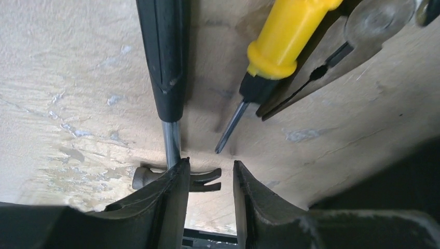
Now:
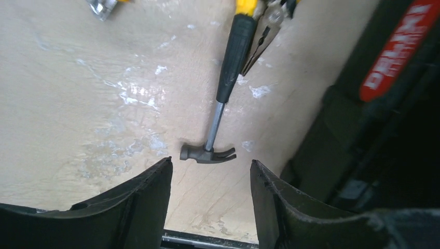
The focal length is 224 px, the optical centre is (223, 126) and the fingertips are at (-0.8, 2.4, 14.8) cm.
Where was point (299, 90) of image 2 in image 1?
[374, 137]
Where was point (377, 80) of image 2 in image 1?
out of view
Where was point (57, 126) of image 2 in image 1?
out of view
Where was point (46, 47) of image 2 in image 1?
out of view
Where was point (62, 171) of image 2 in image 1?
[28, 185]
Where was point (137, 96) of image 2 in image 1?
[91, 130]
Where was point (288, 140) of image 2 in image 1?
[330, 183]
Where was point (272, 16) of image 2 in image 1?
[373, 21]
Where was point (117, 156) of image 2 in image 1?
[89, 179]
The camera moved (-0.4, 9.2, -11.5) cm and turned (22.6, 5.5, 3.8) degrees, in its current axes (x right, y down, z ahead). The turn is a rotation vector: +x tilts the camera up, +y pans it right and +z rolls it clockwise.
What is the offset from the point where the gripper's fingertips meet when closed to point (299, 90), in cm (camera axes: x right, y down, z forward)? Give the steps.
Same point in image 1: (374, 137)
Lens distortion: small
With the camera's turn undone = (374, 137) rotated by (-22.6, -5.5, -3.8) degrees = (360, 218)
Shift in y = 218 − 90 = 128 px
Pixels from centre = 218 − 126 = 92 px
Depth = (focal length × move down − pixels from centre × move ahead) ÷ shift = (224 × 9.2 − 92 × (-11.5)) ÷ 128 = (2060.8 − (-1058)) ÷ 128 = 3118.8 ÷ 128 = 24.4 cm
Right of the camera = (x − centre x) × depth ÷ focal length = (299 − 223) × 24.4 ÷ 224 = 8.3 cm
Down from the camera = (y − centre y) × depth ÷ focal length = (90 − 126) × 24.4 ÷ 224 = -3.9 cm
Offset = (right, down, depth) − fingertips = (8.3, -3.9, 24.4) − (-0.8, 2.4, 14.8) = (9.1, -6.3, 9.6) cm
Would the fingertips close on that exact spot? no
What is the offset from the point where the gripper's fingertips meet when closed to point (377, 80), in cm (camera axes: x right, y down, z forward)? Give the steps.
Same point in image 1: out of view, so can't triangulate
Depth ≈ 16.3 cm
Right of the camera ≈ 11.4 cm
Down from the camera ≈ -3.4 cm
Offset = (right, down, depth) − fingertips = (11.4, -3.4, 16.3) − (-0.8, 2.4, 14.8) = (12.2, -5.8, 1.5) cm
Would the fingertips close on that exact spot? no
